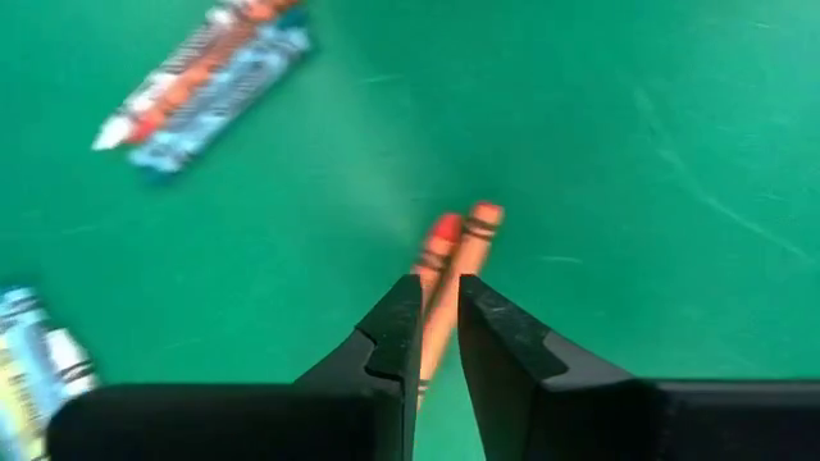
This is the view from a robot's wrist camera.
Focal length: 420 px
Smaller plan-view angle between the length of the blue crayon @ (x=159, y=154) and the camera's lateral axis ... 38°
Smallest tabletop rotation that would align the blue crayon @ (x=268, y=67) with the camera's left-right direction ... 38°
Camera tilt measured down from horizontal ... 80°
